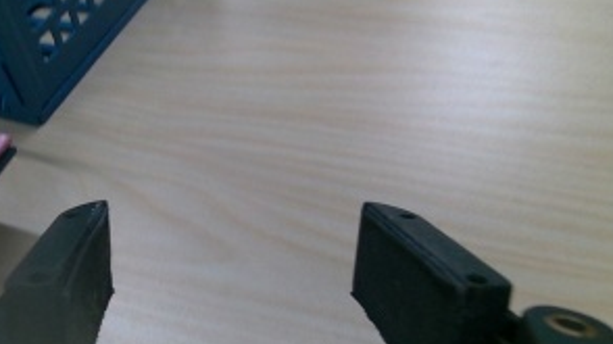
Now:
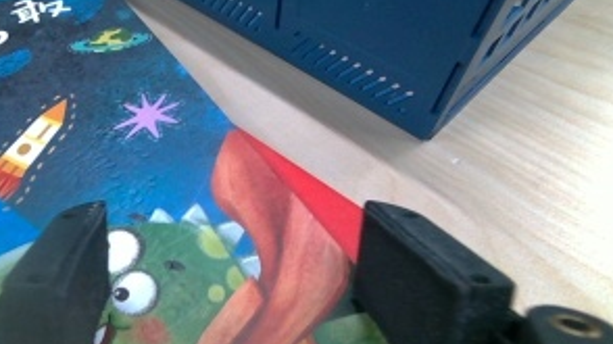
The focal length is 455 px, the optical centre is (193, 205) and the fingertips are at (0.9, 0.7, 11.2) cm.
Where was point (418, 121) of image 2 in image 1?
[24, 114]
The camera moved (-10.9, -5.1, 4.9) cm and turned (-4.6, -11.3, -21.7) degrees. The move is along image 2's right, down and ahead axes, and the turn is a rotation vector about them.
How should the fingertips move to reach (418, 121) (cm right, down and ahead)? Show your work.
In image 1: (24, 114)
Lens distortion: small
With the camera's turn undone = (24, 114) rotated by (4.6, 11.3, 21.7) degrees = (166, 42)
Disparity in x = 166 - 418 = -252 px
Pixels from centre = 166 - 193 = -27 px
Depth = (focal length × move right - pixels from centre × move ahead) / disparity = (455 × (-10.9) - (-27) × 4.9) / (-252) = (-4959.5 - (-132.3)) / (-252) = -4827.2 / (-252) = 19.2 cm
Right of the camera = (x - centre x) × depth / focal length = (418 - 193) × 19.2 / 455 = 9.5 cm
Down from the camera = (y - centre y) × depth / focal length = (121 - 205) × 19.2 / 455 = -3.5 cm
From the fingertips = (right, down, depth) - fingertips = (9.5, -3.5, 19.2) - (0.9, 0.7, 11.2) = (8.6, -4.2, 8.0) cm
Is that point where the fingertips would close? no
